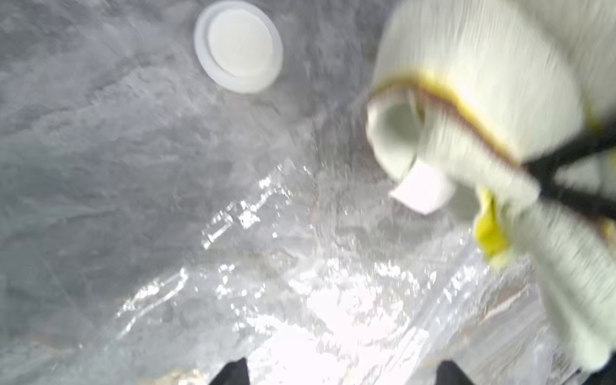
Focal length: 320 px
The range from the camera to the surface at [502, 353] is 258 mm.
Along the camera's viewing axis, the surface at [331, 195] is 231 mm out.
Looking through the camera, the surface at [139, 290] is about 191 mm away.
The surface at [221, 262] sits 205 mm from the camera.
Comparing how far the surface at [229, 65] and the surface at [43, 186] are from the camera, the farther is the surface at [229, 65].
